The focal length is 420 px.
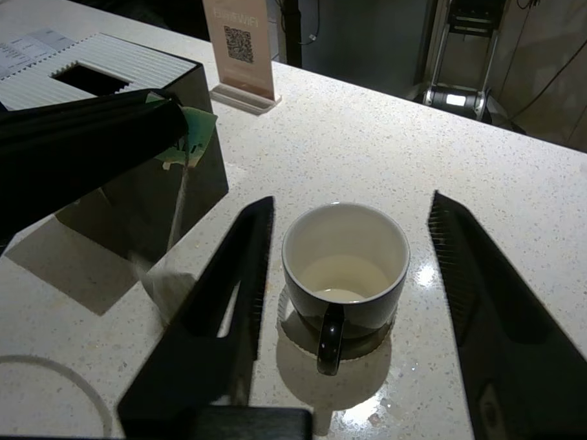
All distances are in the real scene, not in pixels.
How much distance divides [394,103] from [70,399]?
0.50 meters

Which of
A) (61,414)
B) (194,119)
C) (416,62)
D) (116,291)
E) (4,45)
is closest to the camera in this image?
(194,119)

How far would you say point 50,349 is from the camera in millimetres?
369

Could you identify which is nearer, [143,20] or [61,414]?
[61,414]

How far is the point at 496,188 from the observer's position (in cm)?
45.0

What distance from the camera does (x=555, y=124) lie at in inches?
62.34

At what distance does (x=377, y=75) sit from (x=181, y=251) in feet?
5.05

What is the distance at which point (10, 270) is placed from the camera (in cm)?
43.8

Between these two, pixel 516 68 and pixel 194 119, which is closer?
pixel 194 119

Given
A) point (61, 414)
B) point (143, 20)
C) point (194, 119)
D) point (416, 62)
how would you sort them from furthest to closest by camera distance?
point (416, 62) → point (143, 20) → point (61, 414) → point (194, 119)

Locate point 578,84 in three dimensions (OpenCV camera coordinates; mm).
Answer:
(1042, -497, 1448)

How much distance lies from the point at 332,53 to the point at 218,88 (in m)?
1.29

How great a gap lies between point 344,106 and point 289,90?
0.298ft

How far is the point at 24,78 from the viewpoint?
14.87 inches

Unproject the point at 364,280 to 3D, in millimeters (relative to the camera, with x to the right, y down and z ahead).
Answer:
(58, 49, 337)

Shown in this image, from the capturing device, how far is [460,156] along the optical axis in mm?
491

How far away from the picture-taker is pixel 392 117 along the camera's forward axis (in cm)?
55.6

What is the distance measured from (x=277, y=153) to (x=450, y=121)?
9.24 inches

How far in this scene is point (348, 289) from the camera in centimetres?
34.6

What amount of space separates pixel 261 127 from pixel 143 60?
0.20 meters

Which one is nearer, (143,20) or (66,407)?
(66,407)

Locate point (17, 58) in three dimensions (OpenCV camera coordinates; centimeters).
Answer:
(-49.2, -28.9, 77.2)

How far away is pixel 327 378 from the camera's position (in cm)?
32.6
